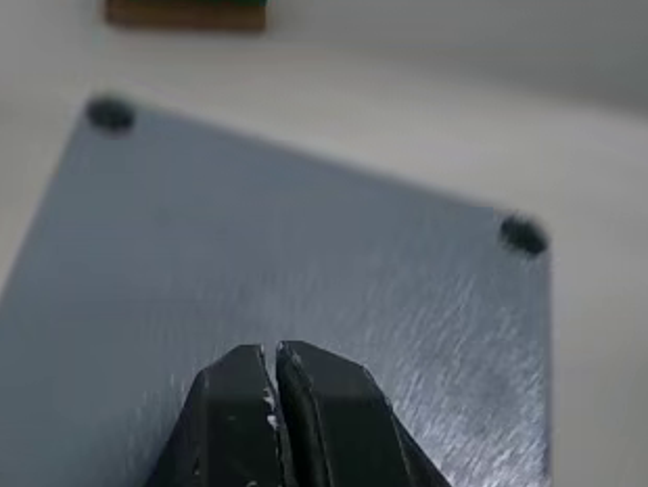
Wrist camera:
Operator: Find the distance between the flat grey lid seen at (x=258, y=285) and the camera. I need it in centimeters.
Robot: 11.8 cm.
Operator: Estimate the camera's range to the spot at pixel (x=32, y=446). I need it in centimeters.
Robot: 9.0 cm.
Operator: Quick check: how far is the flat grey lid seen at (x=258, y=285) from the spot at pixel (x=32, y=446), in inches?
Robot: 1.6 in.
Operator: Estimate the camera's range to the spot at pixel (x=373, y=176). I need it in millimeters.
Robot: 132 mm.
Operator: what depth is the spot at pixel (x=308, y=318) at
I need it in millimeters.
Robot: 116 mm.
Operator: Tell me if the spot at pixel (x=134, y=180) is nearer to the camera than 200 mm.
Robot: Yes.
